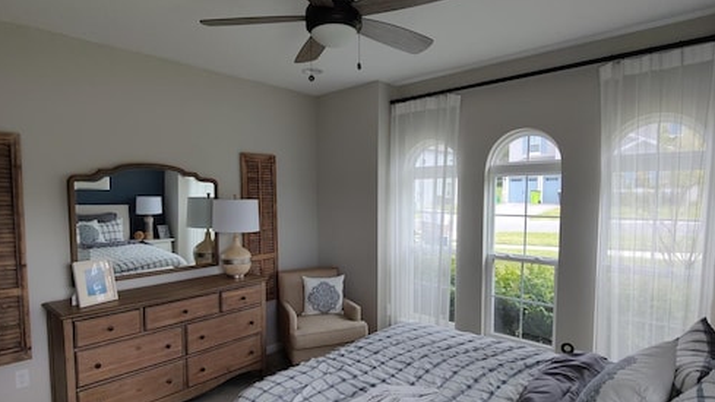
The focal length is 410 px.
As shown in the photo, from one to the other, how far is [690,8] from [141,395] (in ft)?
13.7

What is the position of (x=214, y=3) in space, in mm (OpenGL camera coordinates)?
(-811, 1107, -2345)

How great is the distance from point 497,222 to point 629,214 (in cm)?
100

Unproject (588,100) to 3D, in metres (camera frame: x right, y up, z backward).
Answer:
(1.65, 0.71, -3.04)

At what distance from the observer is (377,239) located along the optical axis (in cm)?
396

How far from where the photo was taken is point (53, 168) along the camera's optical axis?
104 inches

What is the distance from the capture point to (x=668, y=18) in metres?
2.68

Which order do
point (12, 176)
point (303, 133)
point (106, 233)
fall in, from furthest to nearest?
point (303, 133) > point (106, 233) > point (12, 176)

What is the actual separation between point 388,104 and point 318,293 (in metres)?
1.95

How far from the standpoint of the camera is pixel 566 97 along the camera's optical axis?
10.3 ft

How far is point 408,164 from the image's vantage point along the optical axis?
156 inches

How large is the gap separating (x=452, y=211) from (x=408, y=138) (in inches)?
32.5

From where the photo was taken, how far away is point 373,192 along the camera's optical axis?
3984mm

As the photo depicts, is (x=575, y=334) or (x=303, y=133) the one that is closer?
(x=575, y=334)

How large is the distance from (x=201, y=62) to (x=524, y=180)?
281cm

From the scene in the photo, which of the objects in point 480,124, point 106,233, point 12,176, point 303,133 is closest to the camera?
point 12,176

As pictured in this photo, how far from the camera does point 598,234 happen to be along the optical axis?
295 cm

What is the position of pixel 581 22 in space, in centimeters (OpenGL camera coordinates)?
(142, 113, -273)

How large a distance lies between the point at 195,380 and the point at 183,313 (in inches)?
20.4

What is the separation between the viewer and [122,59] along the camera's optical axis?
9.82ft

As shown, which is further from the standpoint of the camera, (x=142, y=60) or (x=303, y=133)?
(x=303, y=133)

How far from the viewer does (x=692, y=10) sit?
8.47 ft

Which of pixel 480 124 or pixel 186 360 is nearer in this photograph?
pixel 186 360
